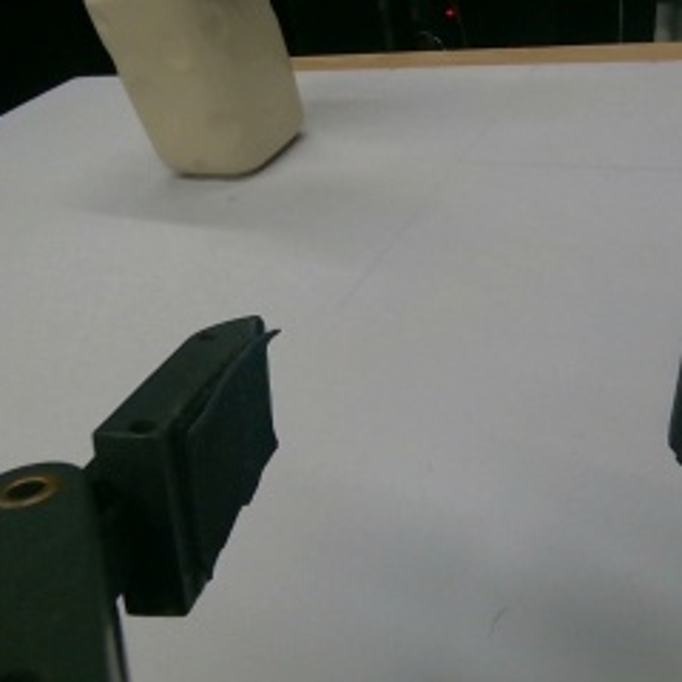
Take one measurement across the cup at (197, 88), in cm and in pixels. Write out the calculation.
Physical size ≈ 10.0 cm
Edge pixels: (123, 88), (296, 88)
Size in pixels = 296 - 123 = 173 px
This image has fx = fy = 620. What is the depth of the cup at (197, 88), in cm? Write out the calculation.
Distance from the camera = focal length · physical size / size in pixels = 620 · 10.0 / 173 = 35.8 cm
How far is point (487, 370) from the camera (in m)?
0.22
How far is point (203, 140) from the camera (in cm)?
36.4
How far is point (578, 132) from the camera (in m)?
0.35
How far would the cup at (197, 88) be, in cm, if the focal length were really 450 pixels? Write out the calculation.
Distance from the camera = focal length · physical size / size in pixels = 450 · 10.0 / 173 = 26.0 cm
